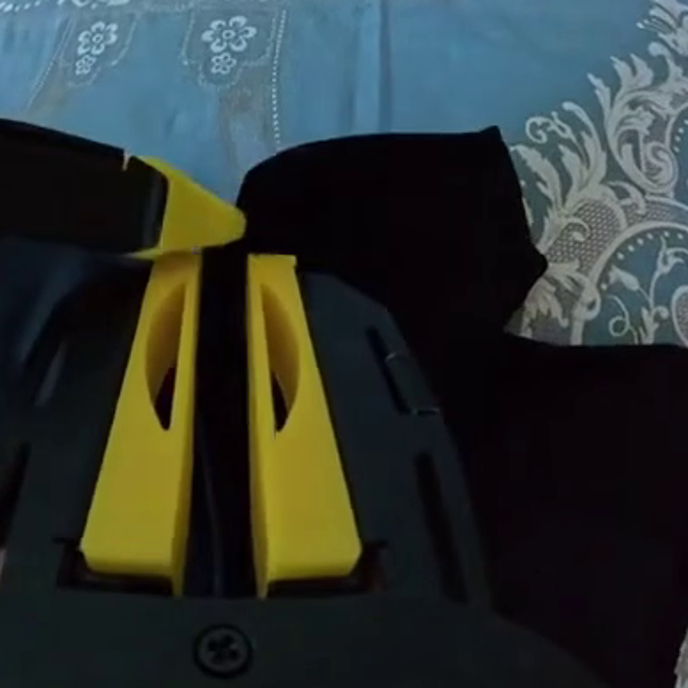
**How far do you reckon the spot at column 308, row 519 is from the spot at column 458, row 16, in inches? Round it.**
about 15 in

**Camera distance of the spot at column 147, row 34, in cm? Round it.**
about 34 cm

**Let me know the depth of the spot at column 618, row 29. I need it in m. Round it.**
about 0.32 m

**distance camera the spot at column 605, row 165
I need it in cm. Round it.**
about 30 cm

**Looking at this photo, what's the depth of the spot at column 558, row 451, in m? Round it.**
about 0.26 m

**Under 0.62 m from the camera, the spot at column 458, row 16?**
yes

